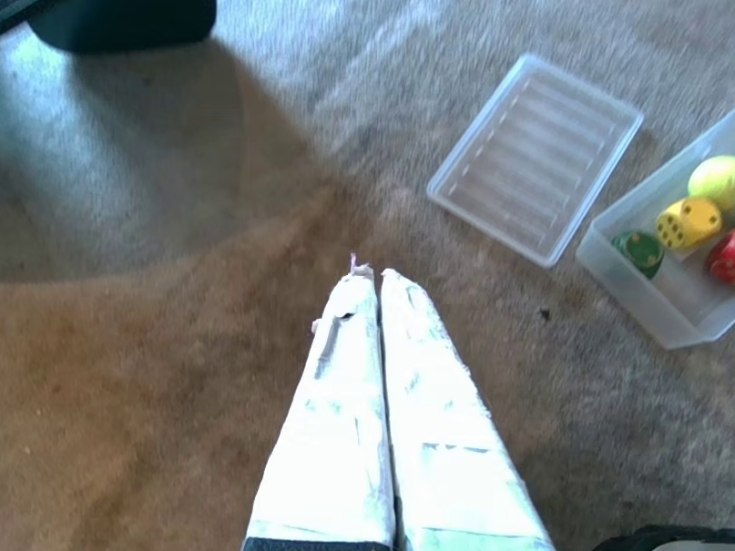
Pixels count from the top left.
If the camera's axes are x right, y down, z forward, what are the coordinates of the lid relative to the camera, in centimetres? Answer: (26.8, -19.5, 77.0)
